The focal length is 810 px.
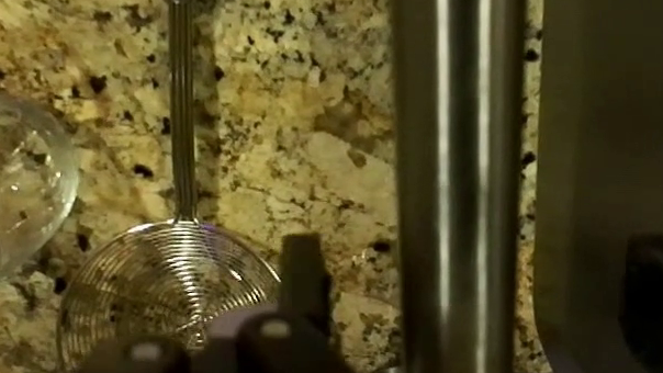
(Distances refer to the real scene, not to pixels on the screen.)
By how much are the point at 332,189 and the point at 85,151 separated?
140mm

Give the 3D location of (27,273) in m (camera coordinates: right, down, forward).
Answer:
(-0.185, 0.053, 0.489)

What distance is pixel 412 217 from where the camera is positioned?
12.6 cm

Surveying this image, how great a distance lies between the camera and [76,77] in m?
0.433

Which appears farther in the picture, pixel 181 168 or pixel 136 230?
pixel 136 230

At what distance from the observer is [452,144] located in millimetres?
116

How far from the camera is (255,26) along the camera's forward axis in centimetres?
41.4

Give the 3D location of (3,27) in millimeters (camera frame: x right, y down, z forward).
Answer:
(-171, -83, 424)

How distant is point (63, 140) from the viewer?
1.450 feet

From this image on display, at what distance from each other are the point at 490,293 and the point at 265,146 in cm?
32.3

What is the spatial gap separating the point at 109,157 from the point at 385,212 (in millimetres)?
158

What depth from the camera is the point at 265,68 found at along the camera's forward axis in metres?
0.424

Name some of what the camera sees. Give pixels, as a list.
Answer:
- clear glass (9, 179)
- wire skimmer (183, 114)

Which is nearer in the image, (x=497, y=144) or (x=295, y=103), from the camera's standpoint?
(x=497, y=144)

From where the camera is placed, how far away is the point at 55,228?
1.409 ft

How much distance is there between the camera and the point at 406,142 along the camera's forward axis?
4.75 inches

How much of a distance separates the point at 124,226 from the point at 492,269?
1.226 feet

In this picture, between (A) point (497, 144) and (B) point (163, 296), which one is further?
(B) point (163, 296)
